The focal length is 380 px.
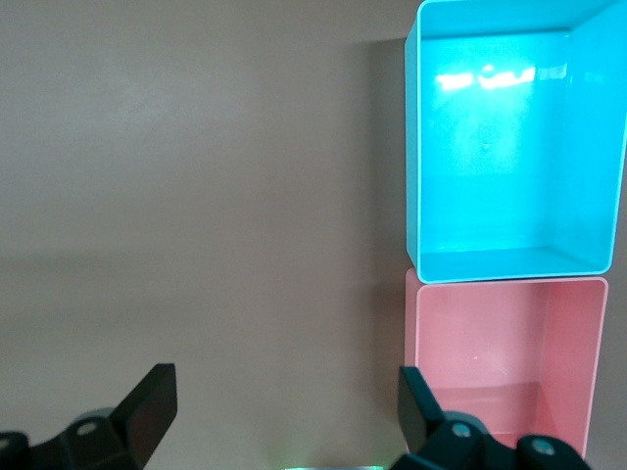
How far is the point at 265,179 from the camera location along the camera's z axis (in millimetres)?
540

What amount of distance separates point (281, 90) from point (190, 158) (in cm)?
15.8

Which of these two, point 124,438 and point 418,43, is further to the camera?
point 418,43

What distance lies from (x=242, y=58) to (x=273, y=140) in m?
0.115

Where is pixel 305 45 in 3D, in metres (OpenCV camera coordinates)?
(-0.014, -0.254, 0.501)

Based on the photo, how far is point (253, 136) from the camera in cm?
52.7

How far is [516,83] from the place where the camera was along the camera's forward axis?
0.512 m

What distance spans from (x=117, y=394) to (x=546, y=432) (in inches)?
27.48

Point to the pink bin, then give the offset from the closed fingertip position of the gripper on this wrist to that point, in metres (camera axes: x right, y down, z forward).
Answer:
(510, 352), offset (0.321, 0.124, 0.435)

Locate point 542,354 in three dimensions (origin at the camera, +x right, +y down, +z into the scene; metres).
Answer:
(0.361, 0.189, 0.599)

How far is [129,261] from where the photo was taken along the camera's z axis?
0.567 m

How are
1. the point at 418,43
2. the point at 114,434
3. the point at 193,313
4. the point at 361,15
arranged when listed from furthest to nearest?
the point at 193,313 → the point at 361,15 → the point at 418,43 → the point at 114,434

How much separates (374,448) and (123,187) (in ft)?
1.908

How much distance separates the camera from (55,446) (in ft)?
0.329

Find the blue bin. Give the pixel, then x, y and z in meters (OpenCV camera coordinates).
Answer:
(510,146), at (0.275, -0.127, 0.530)

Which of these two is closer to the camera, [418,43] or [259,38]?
[418,43]

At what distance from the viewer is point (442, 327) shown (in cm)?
58.9

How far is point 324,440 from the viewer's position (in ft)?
2.090

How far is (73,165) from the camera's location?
536 millimetres
